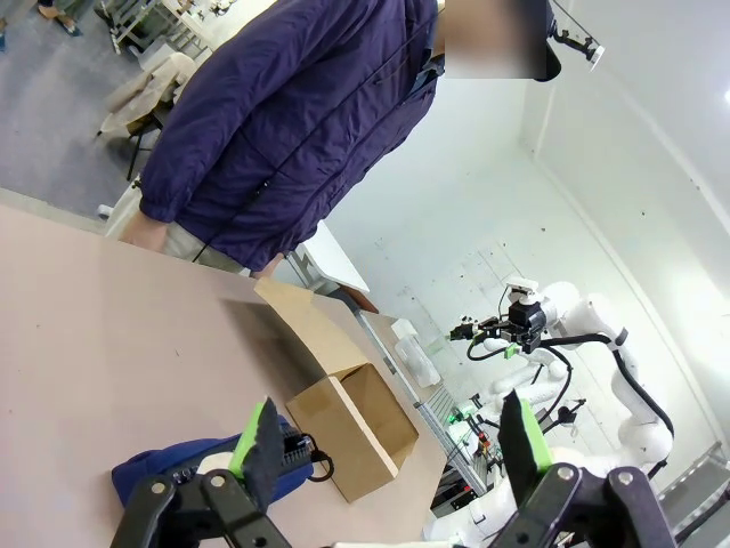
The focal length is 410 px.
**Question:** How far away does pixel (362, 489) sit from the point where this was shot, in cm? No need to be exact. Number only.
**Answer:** 56

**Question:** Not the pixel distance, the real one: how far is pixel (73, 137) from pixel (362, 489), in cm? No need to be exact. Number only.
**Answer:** 215

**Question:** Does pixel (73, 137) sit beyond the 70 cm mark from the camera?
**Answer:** yep

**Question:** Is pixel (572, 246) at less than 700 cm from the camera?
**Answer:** yep

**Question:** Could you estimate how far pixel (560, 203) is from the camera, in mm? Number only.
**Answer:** 3354

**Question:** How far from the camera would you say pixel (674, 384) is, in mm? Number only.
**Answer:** 2916

